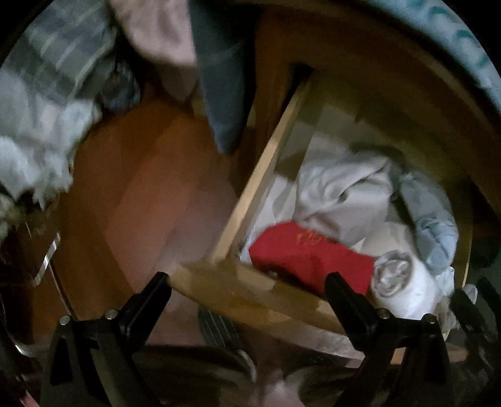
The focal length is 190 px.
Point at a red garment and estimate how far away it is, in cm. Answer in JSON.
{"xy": [293, 249], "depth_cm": 18.6}
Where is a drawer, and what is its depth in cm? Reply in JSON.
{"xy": [355, 113], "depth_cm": 26.0}
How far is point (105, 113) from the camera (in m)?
0.643
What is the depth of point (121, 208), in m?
0.549
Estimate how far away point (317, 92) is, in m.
0.262
